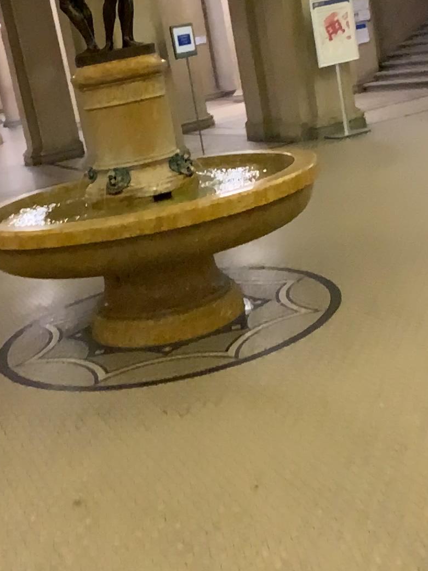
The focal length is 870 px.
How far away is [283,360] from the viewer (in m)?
4.13

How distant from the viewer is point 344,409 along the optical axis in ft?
11.4

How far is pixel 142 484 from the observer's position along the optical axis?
125 inches

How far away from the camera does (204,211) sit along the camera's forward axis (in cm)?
405

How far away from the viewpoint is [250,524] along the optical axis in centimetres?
279

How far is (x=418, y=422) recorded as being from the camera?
3.27 meters

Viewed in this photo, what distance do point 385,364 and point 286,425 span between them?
2.14 feet

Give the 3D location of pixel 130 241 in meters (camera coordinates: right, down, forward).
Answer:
(-0.38, -0.20, 3.93)

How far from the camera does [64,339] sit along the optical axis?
4.81 meters

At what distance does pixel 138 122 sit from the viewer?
14.9ft

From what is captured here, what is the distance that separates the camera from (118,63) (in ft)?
14.6

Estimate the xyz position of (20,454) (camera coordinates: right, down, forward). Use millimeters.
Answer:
(-789, 684, 3570)

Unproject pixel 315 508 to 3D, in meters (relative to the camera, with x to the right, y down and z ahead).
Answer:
(0.32, 0.70, 2.82)
